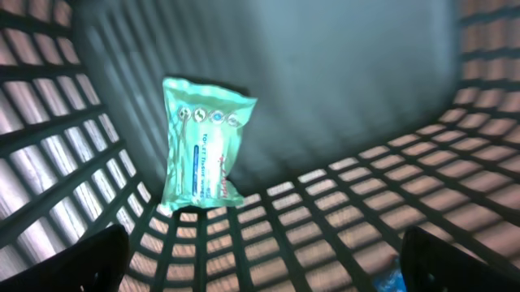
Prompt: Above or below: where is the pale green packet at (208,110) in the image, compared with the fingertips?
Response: The pale green packet at (208,110) appears above the fingertips in the image.

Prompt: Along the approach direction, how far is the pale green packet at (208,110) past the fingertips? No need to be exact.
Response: Moving straight along its axis, the tool tip reaches the level of the pale green packet at (208,110) after 16 cm.

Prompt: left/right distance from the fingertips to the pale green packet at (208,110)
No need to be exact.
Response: Seen from the wrist camera, the pale green packet at (208,110) is offset from the fingertips by 5 cm to the left.

